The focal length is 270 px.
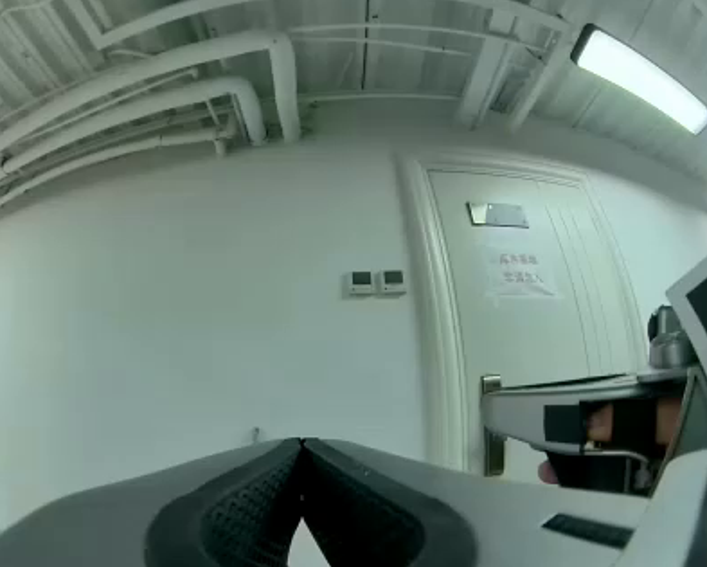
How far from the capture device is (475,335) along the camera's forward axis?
1016 millimetres

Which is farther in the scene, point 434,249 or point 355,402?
point 434,249

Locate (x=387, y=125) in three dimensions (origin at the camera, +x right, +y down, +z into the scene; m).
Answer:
(0.206, -0.853, 1.402)

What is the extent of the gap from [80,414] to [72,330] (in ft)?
1.342

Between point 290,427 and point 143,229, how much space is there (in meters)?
1.137

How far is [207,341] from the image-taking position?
0.895 m

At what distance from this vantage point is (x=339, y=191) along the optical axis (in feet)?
3.923

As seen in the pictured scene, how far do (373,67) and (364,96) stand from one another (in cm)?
20.0

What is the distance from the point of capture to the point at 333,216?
3.740 ft

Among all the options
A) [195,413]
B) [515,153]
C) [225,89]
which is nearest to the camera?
[195,413]

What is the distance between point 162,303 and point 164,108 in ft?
3.019

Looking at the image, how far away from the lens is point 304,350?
0.921m

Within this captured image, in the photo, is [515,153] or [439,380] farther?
[515,153]

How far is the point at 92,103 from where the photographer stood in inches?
32.92

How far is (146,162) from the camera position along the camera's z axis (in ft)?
4.063

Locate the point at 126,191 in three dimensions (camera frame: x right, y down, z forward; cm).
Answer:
(-121.7, -54.9, 115.4)

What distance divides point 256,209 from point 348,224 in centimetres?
40.7

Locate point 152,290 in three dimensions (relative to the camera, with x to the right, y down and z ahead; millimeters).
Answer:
(-843, 16, 952)

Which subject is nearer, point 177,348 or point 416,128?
point 177,348

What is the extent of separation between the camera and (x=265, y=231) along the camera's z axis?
3.585 feet

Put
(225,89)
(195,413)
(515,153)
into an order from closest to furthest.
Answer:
1. (195,413)
2. (225,89)
3. (515,153)

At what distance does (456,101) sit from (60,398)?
2614 mm

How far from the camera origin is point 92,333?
851 millimetres
